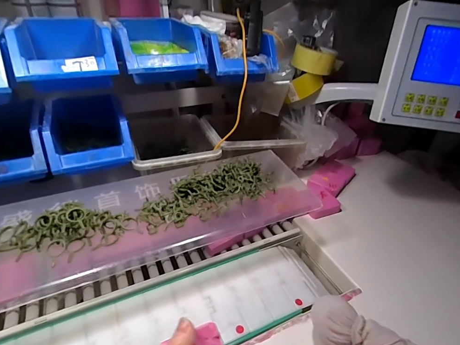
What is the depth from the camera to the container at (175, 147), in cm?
60.8
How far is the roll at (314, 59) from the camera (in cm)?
62.1
